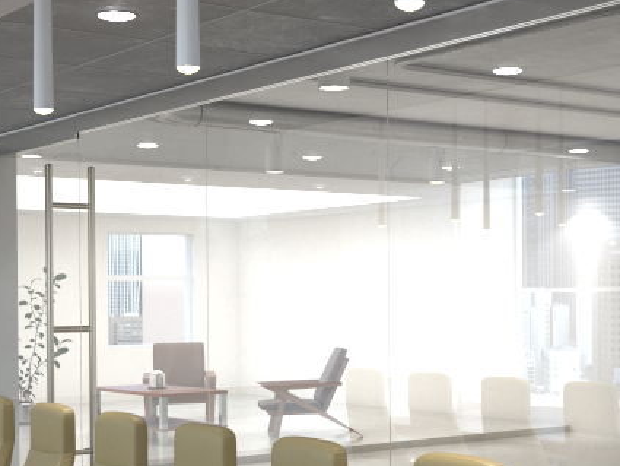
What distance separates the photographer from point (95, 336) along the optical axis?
10.5 meters

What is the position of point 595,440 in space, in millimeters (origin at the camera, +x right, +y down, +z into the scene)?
(1378, 998, 6156)

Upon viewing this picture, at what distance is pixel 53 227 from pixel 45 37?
6658 mm

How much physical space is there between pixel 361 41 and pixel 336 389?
2.08m

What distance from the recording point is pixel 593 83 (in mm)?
6247

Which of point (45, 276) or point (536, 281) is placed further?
point (45, 276)

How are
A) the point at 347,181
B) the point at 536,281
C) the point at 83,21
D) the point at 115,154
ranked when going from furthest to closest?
the point at 115,154 > the point at 347,181 > the point at 83,21 > the point at 536,281

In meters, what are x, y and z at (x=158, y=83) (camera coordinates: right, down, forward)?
(-1.08, -1.05, 9.31)

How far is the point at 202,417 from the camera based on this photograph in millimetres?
9103

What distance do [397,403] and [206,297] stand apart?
7.14 feet

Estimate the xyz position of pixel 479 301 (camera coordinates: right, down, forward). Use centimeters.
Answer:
(90, 36, 684)

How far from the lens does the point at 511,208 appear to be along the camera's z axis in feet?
21.9

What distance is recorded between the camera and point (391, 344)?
742 cm

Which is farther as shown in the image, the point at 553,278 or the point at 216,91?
the point at 216,91

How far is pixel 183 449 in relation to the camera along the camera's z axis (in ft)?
19.1

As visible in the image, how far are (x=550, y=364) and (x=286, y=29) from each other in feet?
8.19

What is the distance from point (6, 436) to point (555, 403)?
3.22m

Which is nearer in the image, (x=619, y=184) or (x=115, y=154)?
(x=619, y=184)

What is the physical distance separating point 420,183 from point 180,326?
2.80 metres

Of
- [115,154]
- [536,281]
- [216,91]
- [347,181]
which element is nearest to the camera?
[536,281]

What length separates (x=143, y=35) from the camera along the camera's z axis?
301 inches

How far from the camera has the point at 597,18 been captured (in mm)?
6237

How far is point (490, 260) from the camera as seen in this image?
6780 mm
